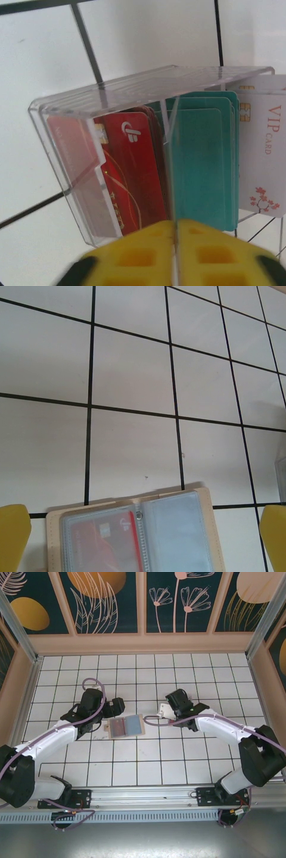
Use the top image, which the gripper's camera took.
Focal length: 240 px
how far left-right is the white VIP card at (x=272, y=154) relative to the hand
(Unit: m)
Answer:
right by 0.059 meters
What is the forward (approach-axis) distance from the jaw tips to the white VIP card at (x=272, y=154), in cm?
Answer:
5.6 centimeters
